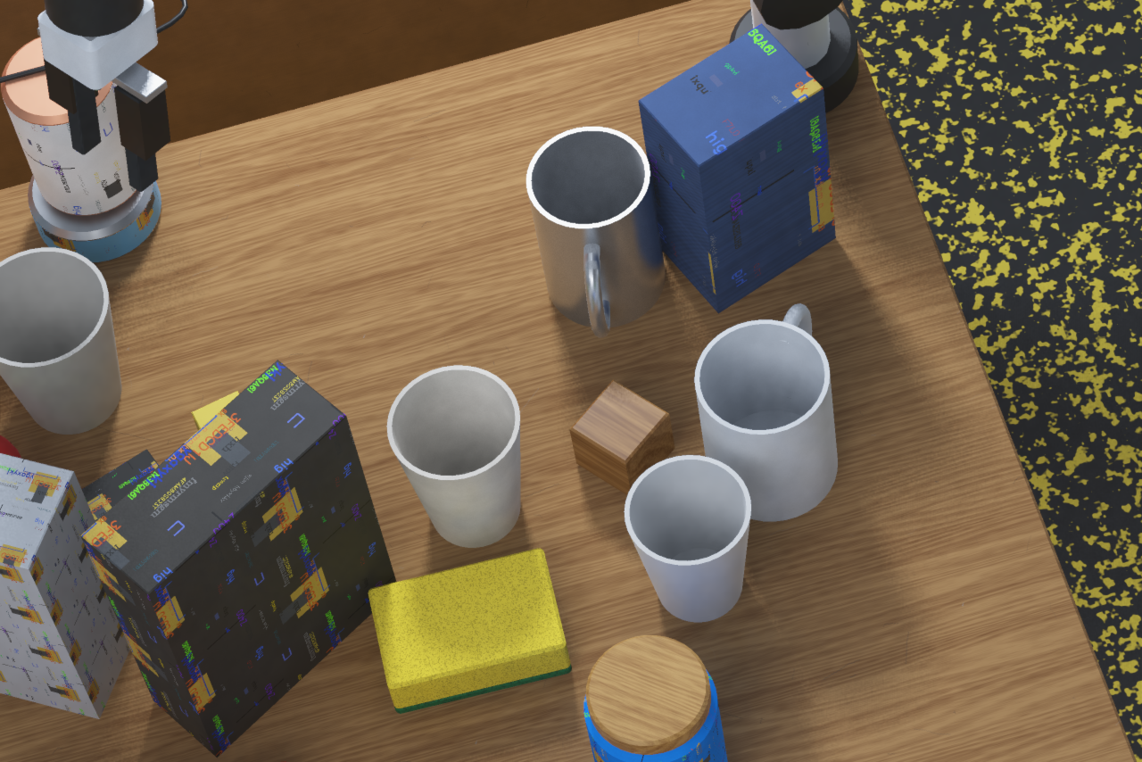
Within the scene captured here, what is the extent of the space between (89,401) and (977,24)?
1.310 m

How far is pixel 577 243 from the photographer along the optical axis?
7.605 feet

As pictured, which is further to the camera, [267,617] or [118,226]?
[118,226]

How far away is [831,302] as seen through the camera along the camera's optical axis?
7.844ft

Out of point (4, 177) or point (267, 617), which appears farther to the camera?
point (4, 177)

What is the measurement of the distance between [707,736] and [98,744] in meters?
0.407

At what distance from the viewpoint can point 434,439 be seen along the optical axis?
2.311 m

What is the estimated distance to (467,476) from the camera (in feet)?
7.309

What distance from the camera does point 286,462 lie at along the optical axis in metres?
2.123

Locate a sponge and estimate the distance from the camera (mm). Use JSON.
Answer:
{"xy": [469, 631], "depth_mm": 2250}

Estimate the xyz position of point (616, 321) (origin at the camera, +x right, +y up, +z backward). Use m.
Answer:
(0.029, 0.038, -2.393)

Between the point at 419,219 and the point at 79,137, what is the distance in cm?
27.6

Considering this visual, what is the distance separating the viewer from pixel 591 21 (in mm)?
2932

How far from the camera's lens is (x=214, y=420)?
2.144m

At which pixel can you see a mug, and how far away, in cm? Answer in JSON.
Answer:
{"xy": [765, 396], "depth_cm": 233.3}

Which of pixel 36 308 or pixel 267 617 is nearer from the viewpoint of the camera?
pixel 267 617

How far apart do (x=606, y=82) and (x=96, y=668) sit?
54.7 centimetres

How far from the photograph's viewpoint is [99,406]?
2.382 metres

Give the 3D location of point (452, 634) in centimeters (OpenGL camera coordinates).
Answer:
(-7.2, -15.4, -225.0)
